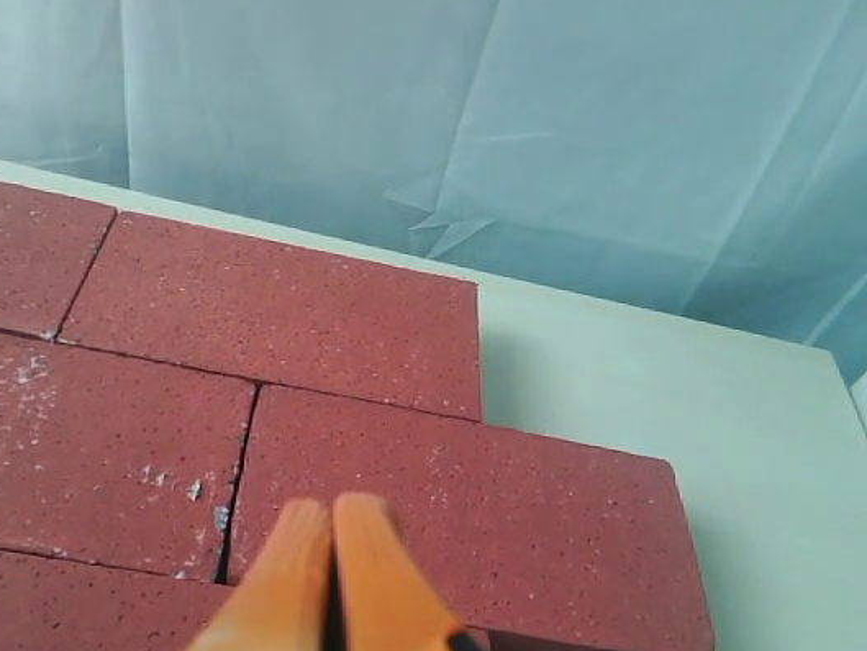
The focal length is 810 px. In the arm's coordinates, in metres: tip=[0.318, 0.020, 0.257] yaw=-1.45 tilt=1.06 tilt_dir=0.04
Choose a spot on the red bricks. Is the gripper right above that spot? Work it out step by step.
Red bricks: pixel (310, 318)
Where the gripper would land: below the image
Error right in the image ≈ 0.023 m
Error up in the image ≈ 0.267 m
Image right, in the arm's axes = (cos(yaw), sin(yaw)) = (cos(-1.45), sin(-1.45)) = (0.121, -0.993)
Image up, in the arm's axes = (-sin(yaw), cos(yaw)) = (0.993, 0.121)
Move = error right × image right + error up × image up = 0.023 × (0.121, -0.993) + 0.267 × (0.993, 0.121) = (0.268, 0.009) m
Target = tip + move = (0.318, 0.020) + (0.268, 0.009) = (0.586, 0.029) m
Length of the move = √(0.268² + 0.009²) = 0.268 m
Lined up (within 0.02 m)? 0.268 ≥ 0.02, so no
